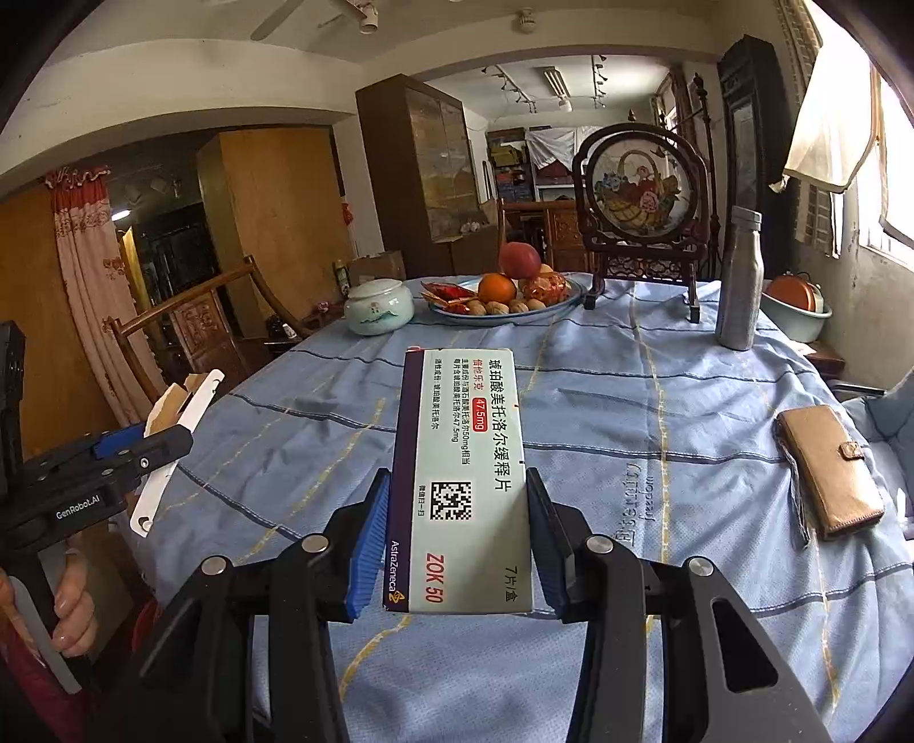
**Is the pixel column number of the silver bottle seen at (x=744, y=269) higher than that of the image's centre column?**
Yes.

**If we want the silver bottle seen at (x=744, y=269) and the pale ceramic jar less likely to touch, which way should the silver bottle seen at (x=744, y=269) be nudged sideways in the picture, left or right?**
Right.

